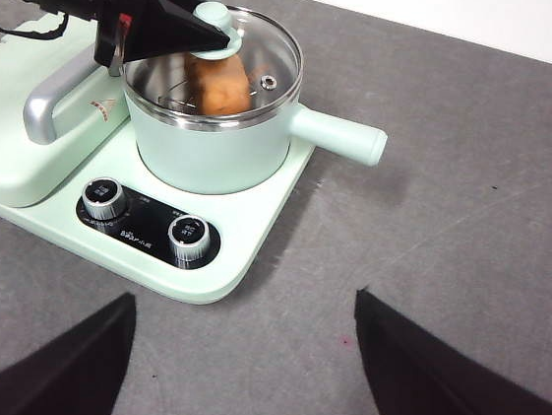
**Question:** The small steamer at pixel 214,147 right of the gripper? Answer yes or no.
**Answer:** no

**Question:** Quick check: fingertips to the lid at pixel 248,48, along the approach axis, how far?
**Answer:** approx. 32 centimetres

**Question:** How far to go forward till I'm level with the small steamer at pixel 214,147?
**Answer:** approx. 24 centimetres

